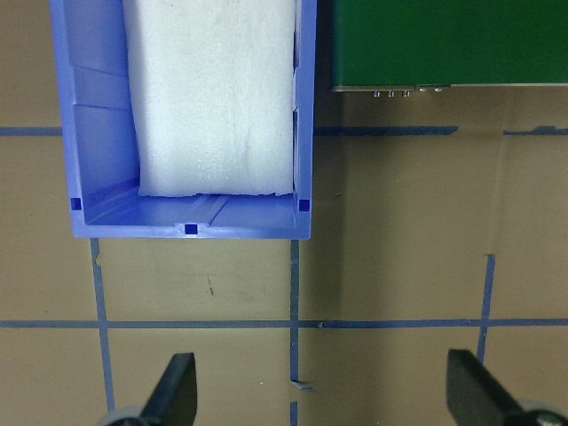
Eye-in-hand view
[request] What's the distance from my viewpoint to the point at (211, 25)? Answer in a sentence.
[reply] Along the camera's viewing axis, the point at (211, 25) is 41.1 cm out.
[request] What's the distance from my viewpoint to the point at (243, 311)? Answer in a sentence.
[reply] Along the camera's viewing axis, the point at (243, 311) is 51.4 cm out.
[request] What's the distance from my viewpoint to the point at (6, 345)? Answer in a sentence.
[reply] Along the camera's viewing axis, the point at (6, 345) is 52.1 cm out.
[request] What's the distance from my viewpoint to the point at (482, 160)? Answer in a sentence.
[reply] Along the camera's viewing axis, the point at (482, 160) is 47.6 cm out.
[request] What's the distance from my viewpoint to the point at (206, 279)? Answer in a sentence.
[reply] Along the camera's viewing axis, the point at (206, 279) is 50.4 cm out.
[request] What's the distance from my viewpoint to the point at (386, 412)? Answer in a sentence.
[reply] Along the camera's viewing axis, the point at (386, 412) is 54.8 cm out.
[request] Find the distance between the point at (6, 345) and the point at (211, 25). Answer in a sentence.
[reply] The segment joining the point at (6, 345) and the point at (211, 25) has a length of 46.7 cm.
